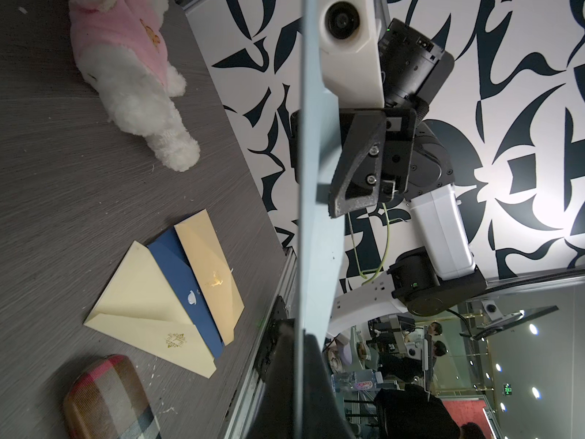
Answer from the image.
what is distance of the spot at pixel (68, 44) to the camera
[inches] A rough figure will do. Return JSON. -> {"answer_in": 12}
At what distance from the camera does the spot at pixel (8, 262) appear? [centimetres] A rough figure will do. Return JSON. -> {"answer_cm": 23}
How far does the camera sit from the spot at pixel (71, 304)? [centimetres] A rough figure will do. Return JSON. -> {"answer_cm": 26}
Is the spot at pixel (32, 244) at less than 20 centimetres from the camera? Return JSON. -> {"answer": false}
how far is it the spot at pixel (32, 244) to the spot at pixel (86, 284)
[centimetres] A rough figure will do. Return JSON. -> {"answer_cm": 6}
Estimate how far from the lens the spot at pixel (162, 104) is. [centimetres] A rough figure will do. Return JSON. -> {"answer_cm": 27}
